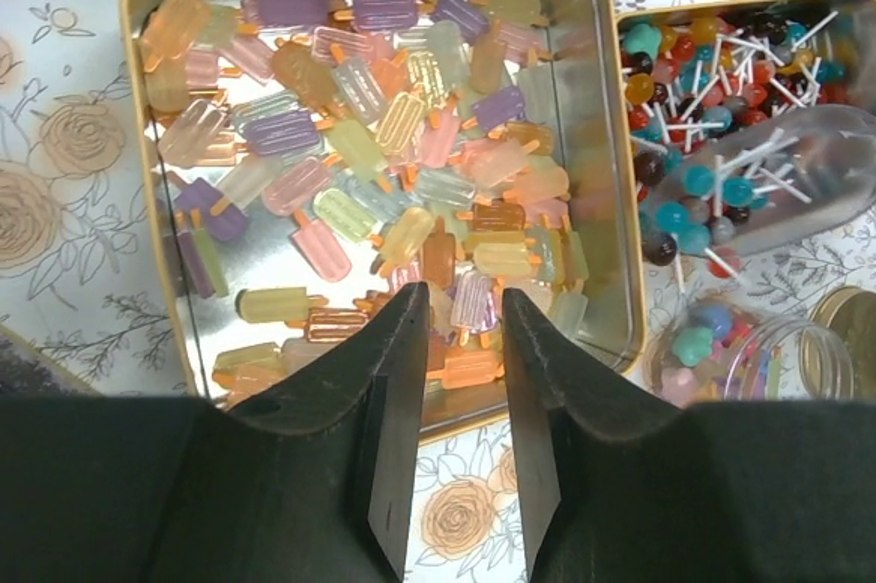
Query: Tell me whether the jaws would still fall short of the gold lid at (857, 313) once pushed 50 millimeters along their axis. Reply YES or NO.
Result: YES
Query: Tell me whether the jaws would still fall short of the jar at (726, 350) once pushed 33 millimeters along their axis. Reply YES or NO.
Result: YES
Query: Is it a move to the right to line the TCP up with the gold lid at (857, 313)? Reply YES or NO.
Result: YES
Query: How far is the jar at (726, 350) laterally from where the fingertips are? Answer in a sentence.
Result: Compared with the fingertips, the jar at (726, 350) sits off to the side by 0.14 meters to the right.
